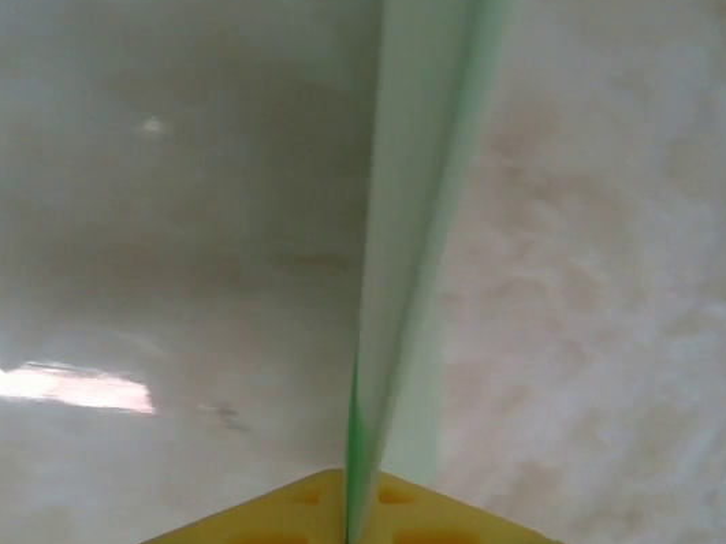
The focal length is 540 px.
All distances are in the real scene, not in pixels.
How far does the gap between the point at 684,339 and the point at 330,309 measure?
0.17m

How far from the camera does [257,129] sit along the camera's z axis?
115mm

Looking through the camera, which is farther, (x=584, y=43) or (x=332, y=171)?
(x=584, y=43)

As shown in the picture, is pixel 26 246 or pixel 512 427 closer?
pixel 26 246

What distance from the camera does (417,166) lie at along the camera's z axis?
142mm

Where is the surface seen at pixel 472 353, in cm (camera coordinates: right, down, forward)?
(3.4, 2.6, 16.9)

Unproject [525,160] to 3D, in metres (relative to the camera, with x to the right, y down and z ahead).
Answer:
(0.045, -0.031, 0.152)

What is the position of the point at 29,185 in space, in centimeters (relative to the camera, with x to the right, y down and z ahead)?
(-6.2, -1.6, 9.9)

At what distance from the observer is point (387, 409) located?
15.7cm

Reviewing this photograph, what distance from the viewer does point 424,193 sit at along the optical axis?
0.15m

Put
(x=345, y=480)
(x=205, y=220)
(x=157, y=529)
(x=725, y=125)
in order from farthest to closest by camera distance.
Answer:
(x=725, y=125), (x=157, y=529), (x=205, y=220), (x=345, y=480)

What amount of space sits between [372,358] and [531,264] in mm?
58

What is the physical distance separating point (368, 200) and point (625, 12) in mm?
91

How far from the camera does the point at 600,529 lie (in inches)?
9.85

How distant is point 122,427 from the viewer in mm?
123

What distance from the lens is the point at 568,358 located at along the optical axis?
0.19 meters

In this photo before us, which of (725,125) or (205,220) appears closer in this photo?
(205,220)

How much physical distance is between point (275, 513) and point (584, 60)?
14.0cm

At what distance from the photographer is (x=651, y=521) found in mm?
273

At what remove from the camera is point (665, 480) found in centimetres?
26.4

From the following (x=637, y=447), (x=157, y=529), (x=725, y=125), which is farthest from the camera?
(x=637, y=447)

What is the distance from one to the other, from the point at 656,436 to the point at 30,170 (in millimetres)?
261

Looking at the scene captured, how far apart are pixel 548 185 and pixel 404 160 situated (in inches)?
1.91
